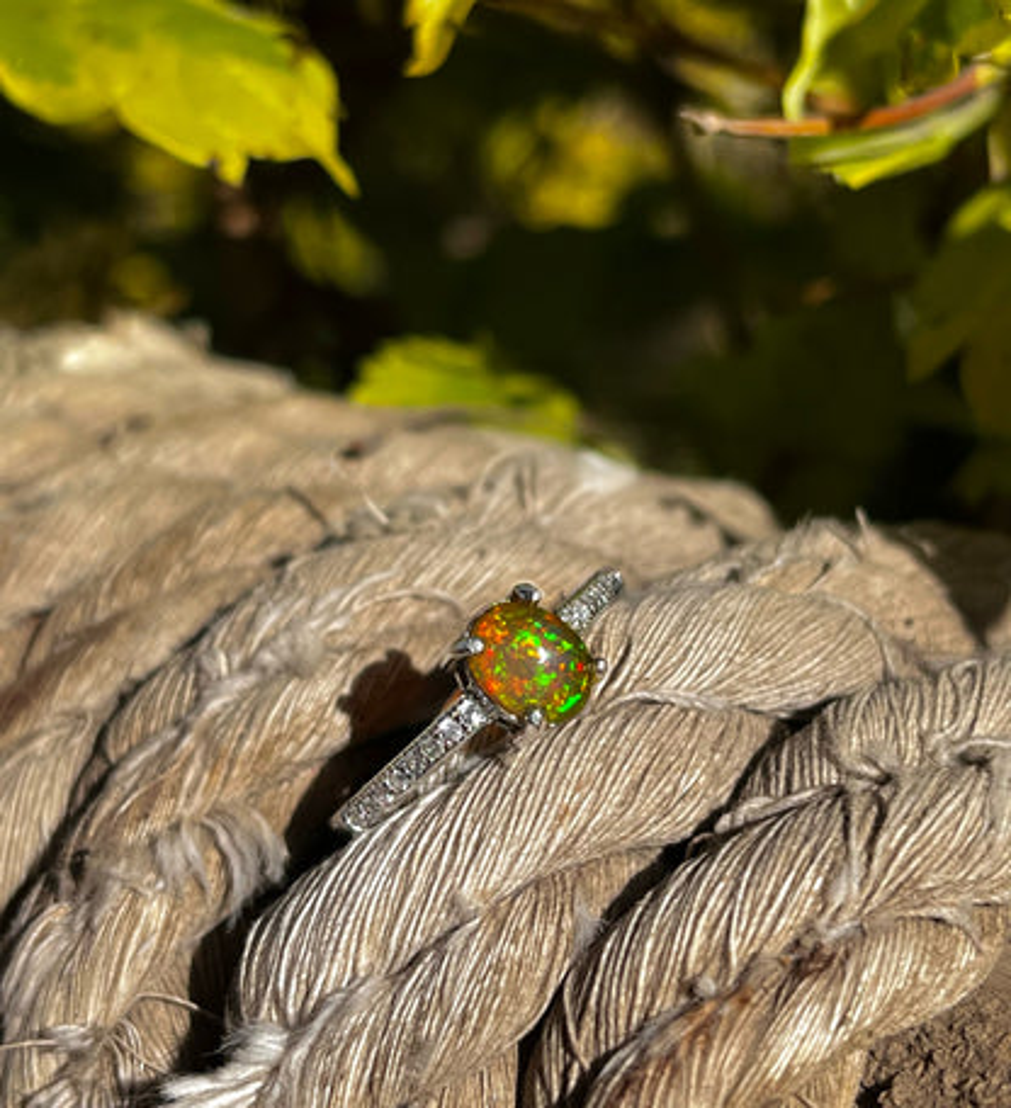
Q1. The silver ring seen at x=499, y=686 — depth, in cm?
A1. 12.3

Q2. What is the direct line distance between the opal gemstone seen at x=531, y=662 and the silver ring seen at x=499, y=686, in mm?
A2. 2

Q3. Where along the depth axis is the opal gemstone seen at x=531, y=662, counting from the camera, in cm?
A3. 12.3

